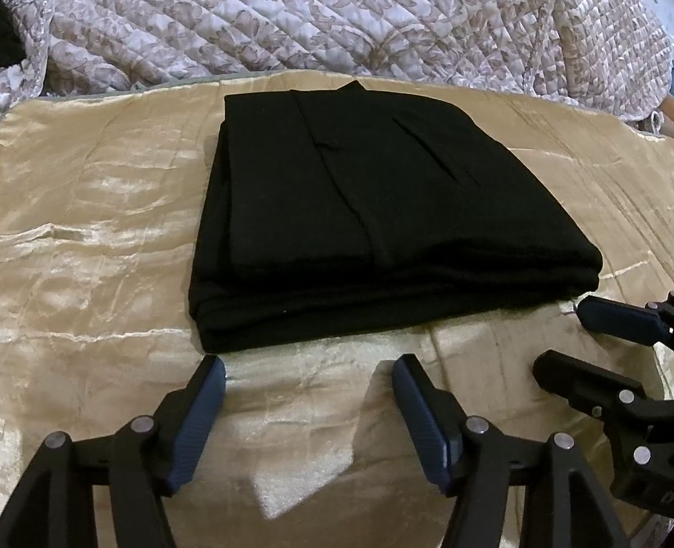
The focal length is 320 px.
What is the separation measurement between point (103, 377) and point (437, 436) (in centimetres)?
12.8

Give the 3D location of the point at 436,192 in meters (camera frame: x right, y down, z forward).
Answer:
(0.047, -0.037, 0.141)

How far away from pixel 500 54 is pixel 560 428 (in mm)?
531

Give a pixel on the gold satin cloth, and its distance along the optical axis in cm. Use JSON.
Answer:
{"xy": [51, 257], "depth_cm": 13.7}

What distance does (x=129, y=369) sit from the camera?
0.355 feet

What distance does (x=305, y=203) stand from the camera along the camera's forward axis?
0.130m

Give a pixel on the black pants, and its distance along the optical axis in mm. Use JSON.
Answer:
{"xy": [364, 210], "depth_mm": 128}

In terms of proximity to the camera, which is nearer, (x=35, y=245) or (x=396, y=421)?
(x=396, y=421)

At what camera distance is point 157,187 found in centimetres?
19.1

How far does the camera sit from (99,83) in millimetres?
275

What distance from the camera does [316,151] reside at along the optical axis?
0.525 feet

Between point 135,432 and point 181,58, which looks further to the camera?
point 181,58

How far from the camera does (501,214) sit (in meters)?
0.136

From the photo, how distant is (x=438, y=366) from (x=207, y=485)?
0.313 feet

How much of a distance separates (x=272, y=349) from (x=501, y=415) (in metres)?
0.095

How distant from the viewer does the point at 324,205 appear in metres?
0.130

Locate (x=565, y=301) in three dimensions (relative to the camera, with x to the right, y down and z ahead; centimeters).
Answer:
(12.3, 1.4, 13.9)

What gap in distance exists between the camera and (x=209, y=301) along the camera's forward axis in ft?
0.388

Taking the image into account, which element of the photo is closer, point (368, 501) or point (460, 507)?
point (460, 507)
